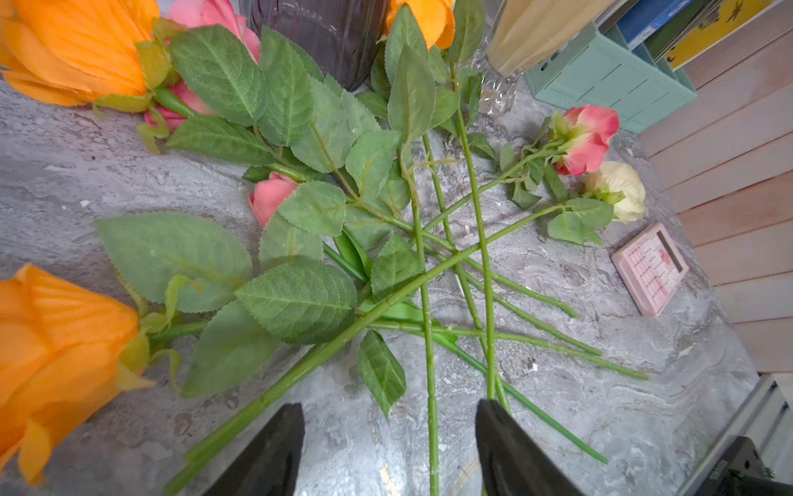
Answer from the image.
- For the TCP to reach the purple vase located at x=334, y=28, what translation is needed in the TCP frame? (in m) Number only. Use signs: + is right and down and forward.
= -0.04, -0.13, +0.16
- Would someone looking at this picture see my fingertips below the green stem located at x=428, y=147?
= yes
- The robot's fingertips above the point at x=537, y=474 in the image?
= yes
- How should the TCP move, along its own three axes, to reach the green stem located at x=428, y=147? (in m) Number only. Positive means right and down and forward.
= +0.03, -0.06, +0.20
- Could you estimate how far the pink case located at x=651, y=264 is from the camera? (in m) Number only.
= 0.35
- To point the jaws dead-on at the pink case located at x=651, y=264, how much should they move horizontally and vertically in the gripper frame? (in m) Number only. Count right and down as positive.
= +0.33, +0.08
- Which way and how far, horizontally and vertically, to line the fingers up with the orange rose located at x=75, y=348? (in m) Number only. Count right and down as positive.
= -0.10, -0.02
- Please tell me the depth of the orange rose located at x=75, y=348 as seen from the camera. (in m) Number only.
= 0.09
